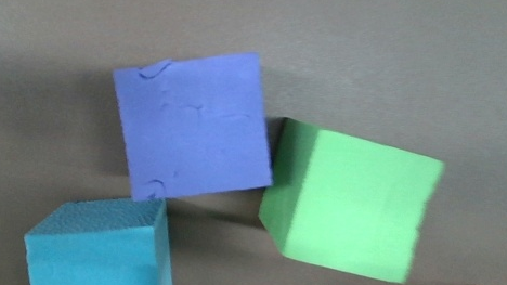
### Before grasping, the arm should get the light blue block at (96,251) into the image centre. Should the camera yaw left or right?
left

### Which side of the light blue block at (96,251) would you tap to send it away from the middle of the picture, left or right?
right

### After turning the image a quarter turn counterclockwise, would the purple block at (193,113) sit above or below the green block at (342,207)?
below

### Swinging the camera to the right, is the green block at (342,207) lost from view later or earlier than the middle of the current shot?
later

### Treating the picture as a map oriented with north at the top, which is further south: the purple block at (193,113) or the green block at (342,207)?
the green block

